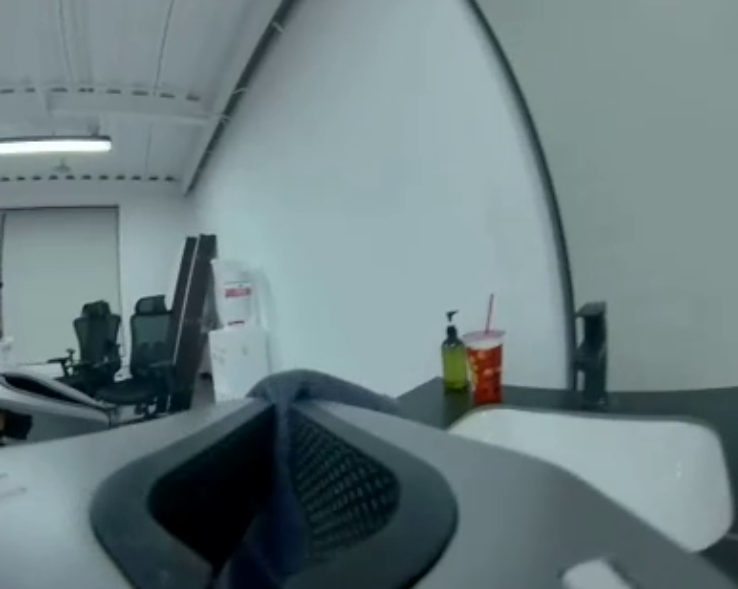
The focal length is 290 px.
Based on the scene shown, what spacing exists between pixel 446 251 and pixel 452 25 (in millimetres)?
688

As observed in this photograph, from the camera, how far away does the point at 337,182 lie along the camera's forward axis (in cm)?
114.0

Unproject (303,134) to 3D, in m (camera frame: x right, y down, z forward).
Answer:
(-0.296, -0.793, 1.264)

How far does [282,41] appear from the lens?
128.9 cm

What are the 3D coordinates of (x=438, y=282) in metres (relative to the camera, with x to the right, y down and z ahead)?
(0.209, -0.035, 0.879)

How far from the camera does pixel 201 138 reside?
84.75 inches

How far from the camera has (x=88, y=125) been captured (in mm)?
1500

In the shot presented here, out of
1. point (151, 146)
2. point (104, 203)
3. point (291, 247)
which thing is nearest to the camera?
point (291, 247)

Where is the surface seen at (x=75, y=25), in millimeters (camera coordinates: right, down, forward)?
(-1654, -1637, 672)

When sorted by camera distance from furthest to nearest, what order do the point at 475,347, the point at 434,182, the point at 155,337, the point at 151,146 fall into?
1. the point at 151,146
2. the point at 155,337
3. the point at 434,182
4. the point at 475,347

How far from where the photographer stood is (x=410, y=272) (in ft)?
3.116

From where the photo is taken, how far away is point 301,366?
149.3 centimetres

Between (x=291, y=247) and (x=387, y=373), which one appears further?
(x=291, y=247)

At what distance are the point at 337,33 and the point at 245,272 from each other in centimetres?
143.9

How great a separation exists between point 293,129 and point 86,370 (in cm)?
230.0

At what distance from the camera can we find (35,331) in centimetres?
195.4

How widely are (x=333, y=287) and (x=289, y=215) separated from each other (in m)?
0.514

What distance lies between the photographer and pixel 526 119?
722 millimetres

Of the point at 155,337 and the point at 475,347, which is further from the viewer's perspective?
the point at 155,337

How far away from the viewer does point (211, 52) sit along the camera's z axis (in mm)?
1395

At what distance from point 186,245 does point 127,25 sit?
6.254 ft

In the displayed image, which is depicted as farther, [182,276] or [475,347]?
[182,276]

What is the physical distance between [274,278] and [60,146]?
213.9 centimetres
